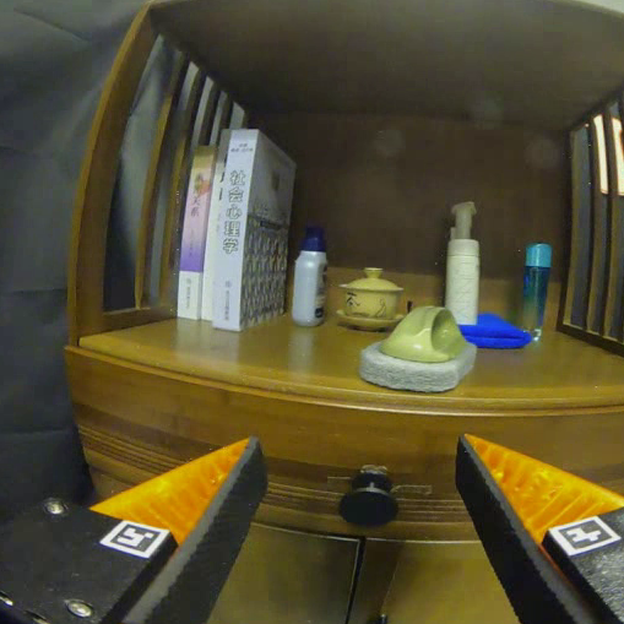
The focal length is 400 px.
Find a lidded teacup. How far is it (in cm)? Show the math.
Position in the image: (372, 296)
Opposite edges: (338, 299), (405, 299)
Span in pixels = 405 - 338 = 67 px
Actual span: about 8.1 cm
Distance from the camera = focal length * actual span / span in pixels = 400 * 8.1 / 67 = 48.4 cm
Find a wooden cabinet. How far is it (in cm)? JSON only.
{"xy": [378, 429], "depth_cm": 23.9}
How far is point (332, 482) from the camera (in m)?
0.240
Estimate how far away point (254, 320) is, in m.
0.448
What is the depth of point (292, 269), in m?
0.586
